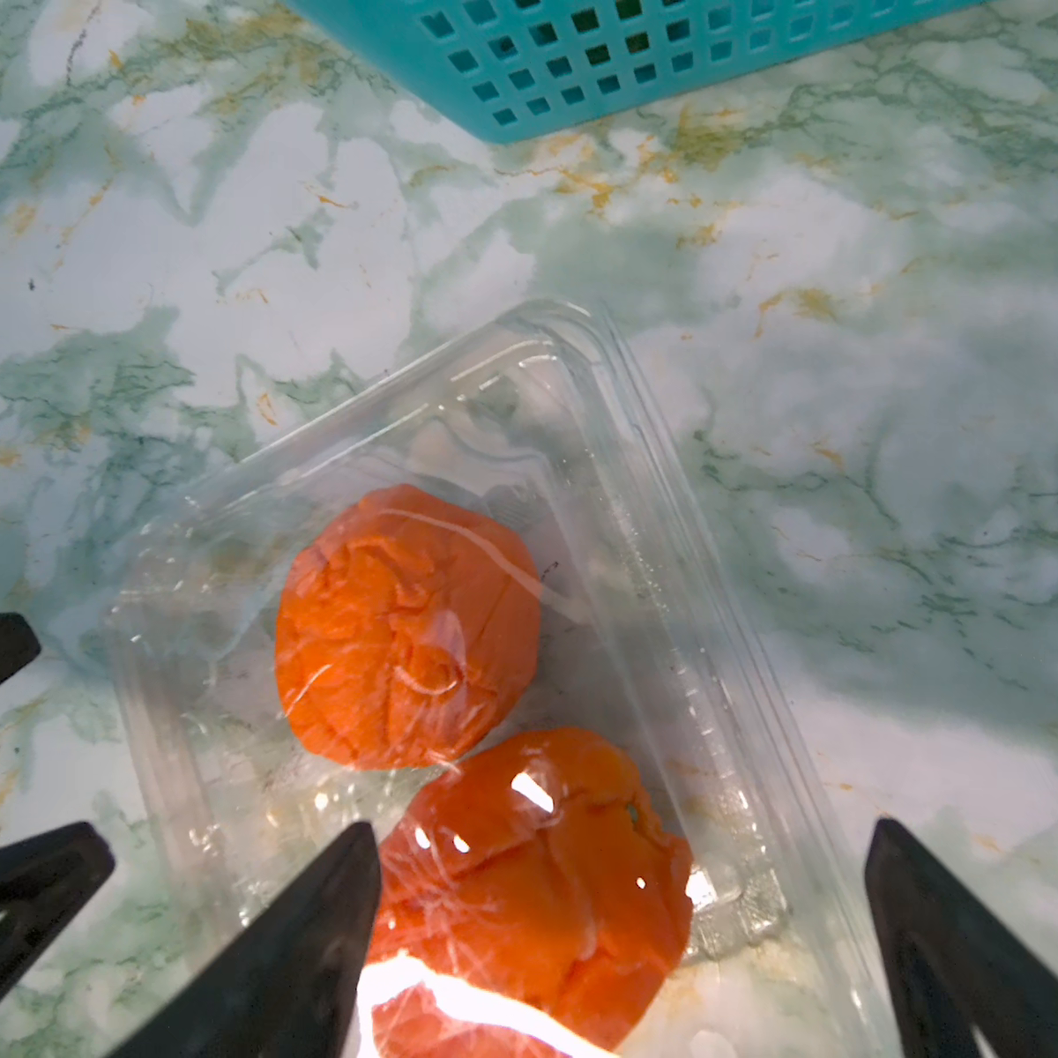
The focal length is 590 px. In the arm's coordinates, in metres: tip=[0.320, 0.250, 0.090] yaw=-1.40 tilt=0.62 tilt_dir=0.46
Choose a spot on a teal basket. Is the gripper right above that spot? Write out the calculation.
Teal basket: at (524, 68)
Where the gripper would land: (662, 739)
Offset right in the picture ≈ -0.031 m
Offset up in the picture ≈ 0.169 m
Picture right, in the arm's axes = (cos(yaw), sin(yaw)) = (cos(-1.40), sin(-1.40)) = (0.170, -0.985)
Picture up, in the arm's axes = (-sin(yaw), cos(yaw)) = (0.985, 0.170)
Move = offset right * picture right + offset up * picture up = -0.031 * (0.170, -0.985) + 0.169 * (0.985, 0.170) = (0.161, 0.059) m
New position = tip + move = (0.320, 0.250) + (0.161, 0.059) = (0.481, 0.309) m
Distance to move = sqrt(0.161^2 + 0.059^2) = 0.171 m
Lined up (within 0.02 m)? 0.171 >= 0.02, so no
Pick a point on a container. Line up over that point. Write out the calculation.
Container: at (517, 424)
Where the gripper would land: (662, 739)
Offset right in the picture ≈ -0.045 m
Offset up in the picture ≈ 0.090 m
Picture right, in the arm's axes = (cos(yaw), sin(yaw)) = (cos(-1.40), sin(-1.40)) = (0.170, -0.985)
Picture up, in the arm's axes = (-sin(yaw), cos(yaw)) = (0.985, 0.170)
Move = offset right * picture right + offset up * picture up = -0.045 * (0.170, -0.985) + 0.090 * (0.985, 0.170) = (0.081, 0.060) m
New position = tip + move = (0.320, 0.250) + (0.081, 0.060) = (0.401, 0.310) m
Distance to move = sqrt(0.081^2 + 0.060^2) = 0.101 m
Already lined up (within 0.02 m)? 0.101 >= 0.02, so no
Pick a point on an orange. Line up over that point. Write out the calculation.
Orange: at (406, 633)
Where the gripper would land: (662, 739)
Offset right in the picture ≈ -0.057 m
Offset up in the picture ≈ 0.030 m
Picture right, in the arm's axes = (cos(yaw), sin(yaw)) = (cos(-1.40), sin(-1.40)) = (0.170, -0.985)
Picture up, in the arm's axes = (-sin(yaw), cos(yaw)) = (0.985, 0.170)
Move = offset right * picture right + offset up * picture up = -0.057 * (0.170, -0.985) + 0.030 * (0.985, 0.170) = (0.020, 0.061) m
New position = tip + move = (0.320, 0.250) + (0.020, 0.061) = (0.340, 0.311) m
Distance to move = sqrt(0.020^2 + 0.061^2) = 0.064 m
Already lined up (within 0.02 m)? 0.064 >= 0.02, so no
